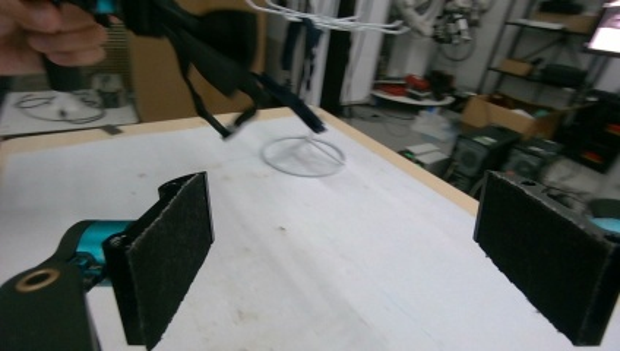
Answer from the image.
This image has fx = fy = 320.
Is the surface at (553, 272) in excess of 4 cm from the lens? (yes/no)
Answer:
Yes.
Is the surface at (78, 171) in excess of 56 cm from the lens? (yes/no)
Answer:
No.
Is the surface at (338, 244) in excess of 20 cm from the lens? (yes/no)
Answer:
Yes.
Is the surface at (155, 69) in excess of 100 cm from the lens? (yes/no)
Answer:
Yes.
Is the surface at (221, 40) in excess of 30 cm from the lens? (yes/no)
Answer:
No.
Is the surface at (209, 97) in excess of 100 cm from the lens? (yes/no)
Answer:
Yes.
